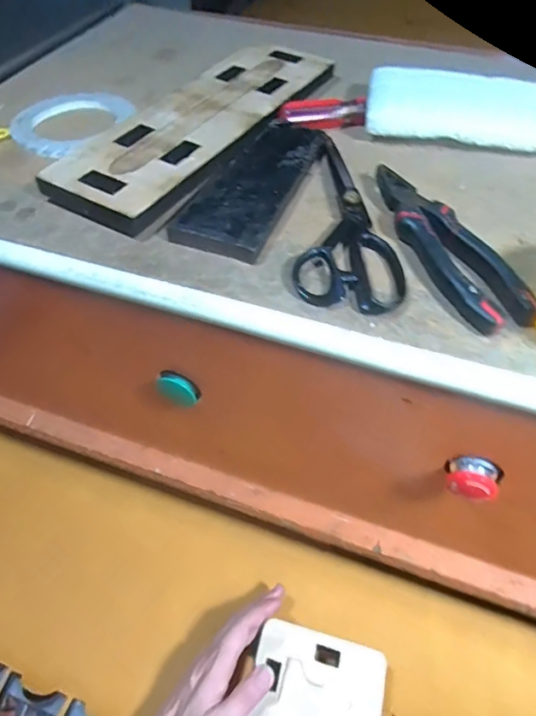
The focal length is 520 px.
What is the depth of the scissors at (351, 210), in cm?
44.1
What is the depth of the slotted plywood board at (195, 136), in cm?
52.1
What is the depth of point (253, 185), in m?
0.46
